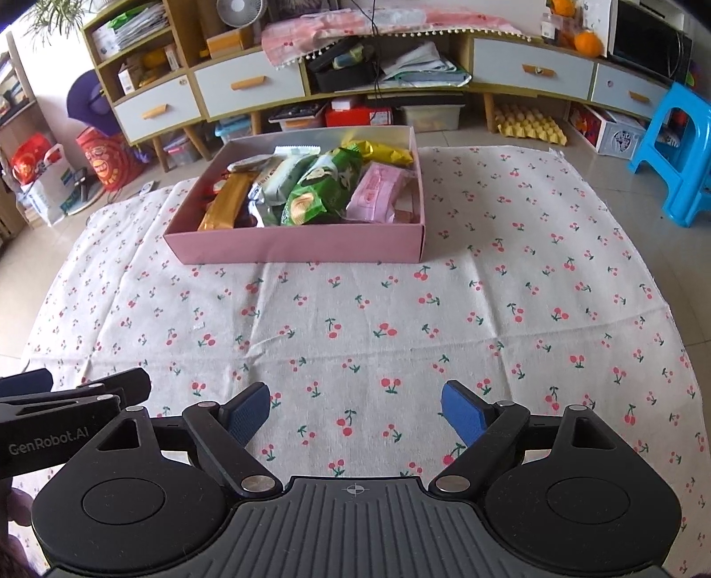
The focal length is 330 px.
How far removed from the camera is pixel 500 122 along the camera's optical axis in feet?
3.318

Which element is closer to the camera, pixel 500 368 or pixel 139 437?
pixel 139 437

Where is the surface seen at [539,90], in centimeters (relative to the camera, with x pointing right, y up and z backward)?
(62.3, 73.8, -83.0)

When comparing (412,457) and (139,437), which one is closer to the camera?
(139,437)

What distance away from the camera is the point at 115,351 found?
0.268 meters

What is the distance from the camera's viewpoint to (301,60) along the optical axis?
0.814 m

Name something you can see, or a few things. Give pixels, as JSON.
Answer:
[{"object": "blue stool", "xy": [680, 151]}]

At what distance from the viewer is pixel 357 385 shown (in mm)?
231

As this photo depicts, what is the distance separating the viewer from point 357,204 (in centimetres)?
26.7

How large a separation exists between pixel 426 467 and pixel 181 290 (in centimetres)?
27.3

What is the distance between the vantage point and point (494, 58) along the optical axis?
0.762 metres

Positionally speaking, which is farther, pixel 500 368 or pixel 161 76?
pixel 161 76

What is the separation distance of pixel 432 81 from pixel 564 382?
99.1 cm

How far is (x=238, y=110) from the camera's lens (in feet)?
3.106

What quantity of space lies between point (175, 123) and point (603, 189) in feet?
5.018

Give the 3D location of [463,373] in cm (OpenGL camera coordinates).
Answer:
(7.6, -4.8, -22.7)

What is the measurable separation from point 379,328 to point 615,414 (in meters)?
0.203

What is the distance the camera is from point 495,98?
102.8 centimetres
